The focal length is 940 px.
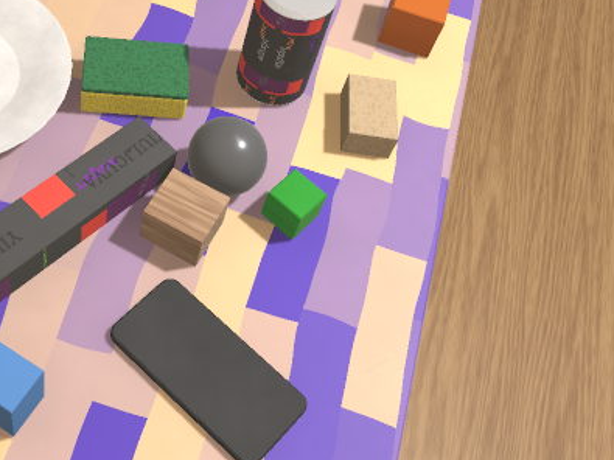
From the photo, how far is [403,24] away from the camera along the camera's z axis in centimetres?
89.7

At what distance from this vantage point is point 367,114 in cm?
83.6

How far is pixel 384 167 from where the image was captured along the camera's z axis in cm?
84.9

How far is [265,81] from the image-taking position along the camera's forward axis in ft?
2.707

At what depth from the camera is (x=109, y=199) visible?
0.727 m

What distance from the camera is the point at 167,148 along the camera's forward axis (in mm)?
763

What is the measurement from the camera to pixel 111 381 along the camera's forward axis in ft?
2.271

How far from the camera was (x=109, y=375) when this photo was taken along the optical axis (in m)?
0.694
